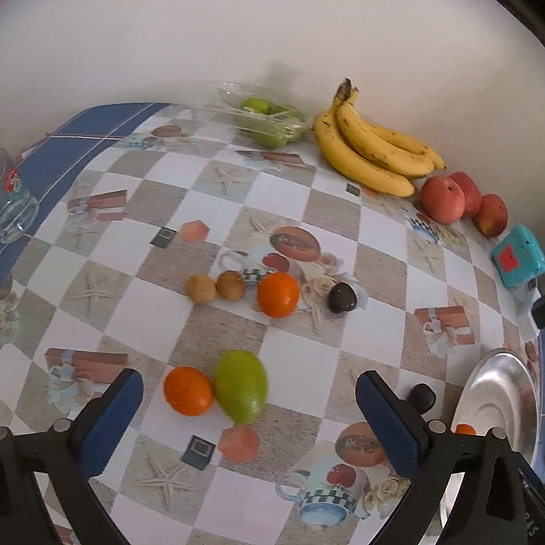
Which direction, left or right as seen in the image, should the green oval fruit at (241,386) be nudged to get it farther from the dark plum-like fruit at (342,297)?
left

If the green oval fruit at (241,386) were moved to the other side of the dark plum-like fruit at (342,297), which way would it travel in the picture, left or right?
right

